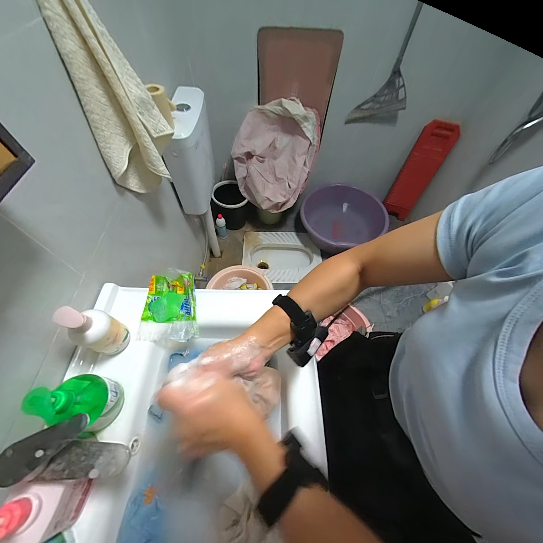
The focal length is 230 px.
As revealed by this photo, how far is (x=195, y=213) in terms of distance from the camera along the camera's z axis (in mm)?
1052

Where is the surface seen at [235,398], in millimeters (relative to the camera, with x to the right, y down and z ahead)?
(-42, 146, 265)

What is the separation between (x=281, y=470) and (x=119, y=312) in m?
0.476

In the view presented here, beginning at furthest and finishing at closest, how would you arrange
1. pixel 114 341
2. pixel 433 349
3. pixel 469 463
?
pixel 114 341, pixel 433 349, pixel 469 463

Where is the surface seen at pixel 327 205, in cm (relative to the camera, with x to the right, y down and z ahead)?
(41.3, -48.7, 171.3)

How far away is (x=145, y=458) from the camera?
418mm

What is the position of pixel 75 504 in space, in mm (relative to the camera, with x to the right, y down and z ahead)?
(-281, 334, 330)

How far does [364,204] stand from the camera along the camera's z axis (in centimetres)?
171.2

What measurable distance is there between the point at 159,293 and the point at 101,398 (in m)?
0.219

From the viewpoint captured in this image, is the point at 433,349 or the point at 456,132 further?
the point at 456,132

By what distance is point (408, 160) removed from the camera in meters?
1.465

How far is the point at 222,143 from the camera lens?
1341 millimetres

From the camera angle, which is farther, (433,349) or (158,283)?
(158,283)

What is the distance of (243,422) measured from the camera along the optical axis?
24.9 centimetres

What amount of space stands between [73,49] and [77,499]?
73.8 centimetres

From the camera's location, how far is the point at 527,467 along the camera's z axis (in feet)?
0.484

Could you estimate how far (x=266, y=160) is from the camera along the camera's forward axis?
1.419 metres

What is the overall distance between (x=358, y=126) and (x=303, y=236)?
73.0 centimetres

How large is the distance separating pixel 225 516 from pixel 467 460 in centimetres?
41.6

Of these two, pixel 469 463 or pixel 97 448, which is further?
pixel 97 448

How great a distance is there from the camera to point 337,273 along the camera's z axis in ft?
1.083

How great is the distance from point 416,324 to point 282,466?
0.202 meters

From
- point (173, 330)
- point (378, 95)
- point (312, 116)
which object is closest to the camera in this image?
point (173, 330)
